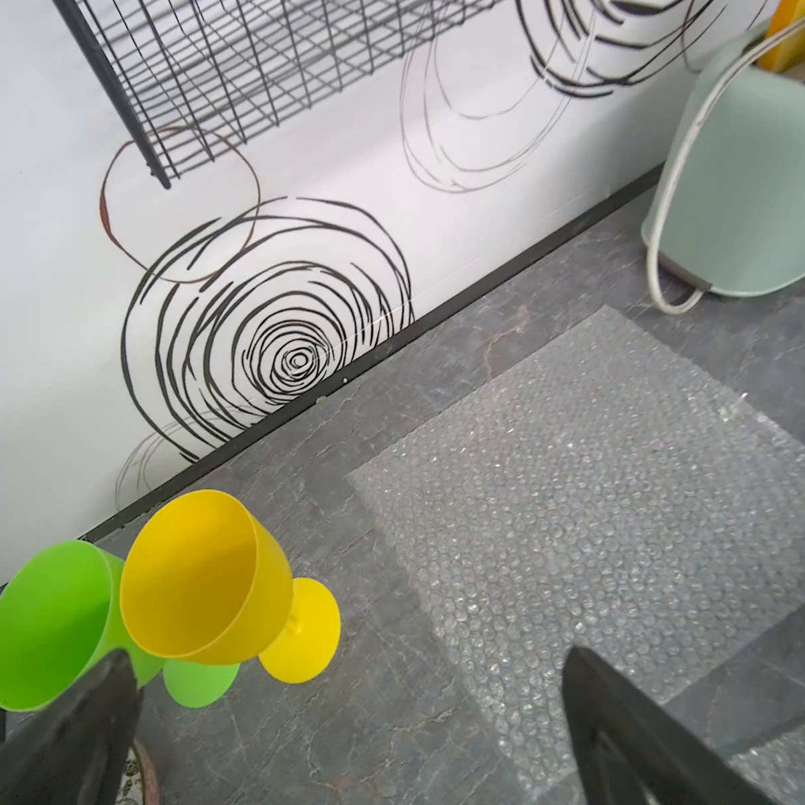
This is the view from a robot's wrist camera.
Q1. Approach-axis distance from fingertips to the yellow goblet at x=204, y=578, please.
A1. Around 14.8cm forward.

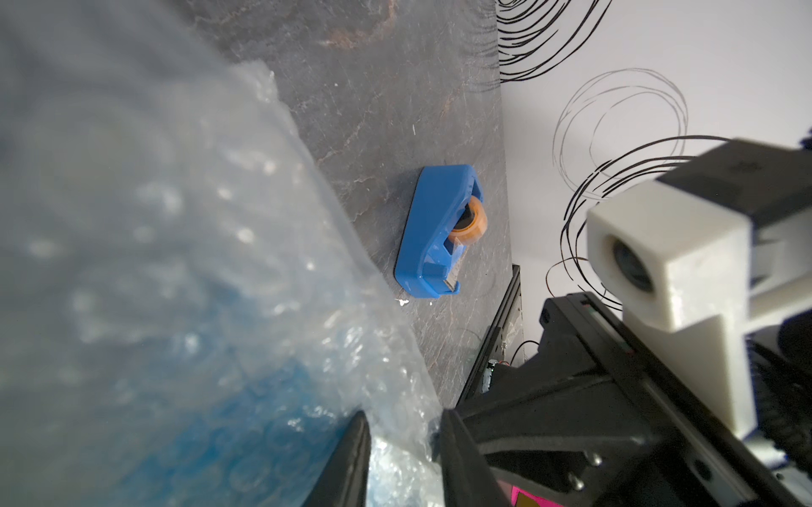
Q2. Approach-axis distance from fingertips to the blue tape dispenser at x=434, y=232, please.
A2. Around 16.5cm forward.

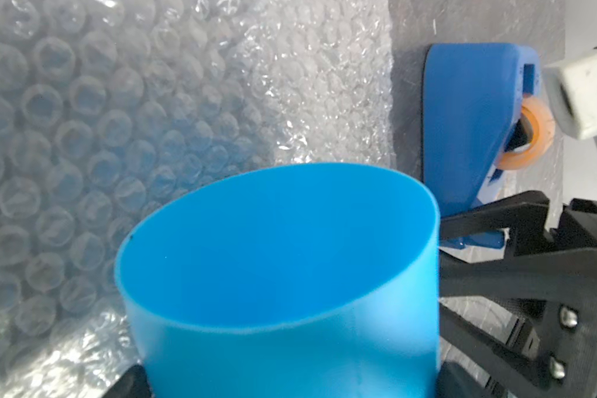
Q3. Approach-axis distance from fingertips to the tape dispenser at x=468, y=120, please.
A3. Around 14.1cm forward.

